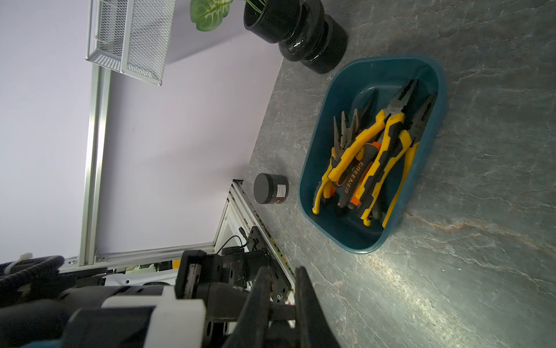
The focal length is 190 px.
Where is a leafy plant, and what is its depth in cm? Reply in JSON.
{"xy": [205, 16], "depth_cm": 31.5}
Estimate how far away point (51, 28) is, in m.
0.377
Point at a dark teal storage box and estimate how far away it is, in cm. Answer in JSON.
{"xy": [383, 74], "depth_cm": 28.4}
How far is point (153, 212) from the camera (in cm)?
63.4
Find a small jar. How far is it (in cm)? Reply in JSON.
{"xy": [271, 187], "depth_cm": 44.6}
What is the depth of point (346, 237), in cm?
29.1
